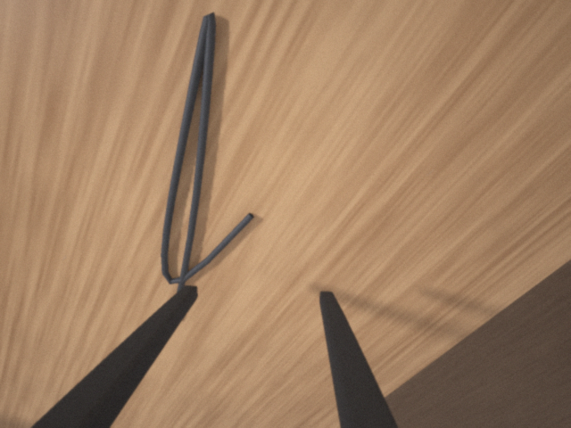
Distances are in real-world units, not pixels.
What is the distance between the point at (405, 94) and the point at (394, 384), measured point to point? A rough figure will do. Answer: 26 cm
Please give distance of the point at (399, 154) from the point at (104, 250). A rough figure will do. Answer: 19 cm
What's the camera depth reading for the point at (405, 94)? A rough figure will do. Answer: 13 cm
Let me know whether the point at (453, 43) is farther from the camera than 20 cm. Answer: No
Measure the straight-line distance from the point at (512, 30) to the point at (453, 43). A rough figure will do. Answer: 3 cm
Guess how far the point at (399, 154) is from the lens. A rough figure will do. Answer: 15 cm
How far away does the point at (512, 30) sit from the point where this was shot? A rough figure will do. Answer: 12 cm
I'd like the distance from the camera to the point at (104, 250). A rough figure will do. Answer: 17 cm
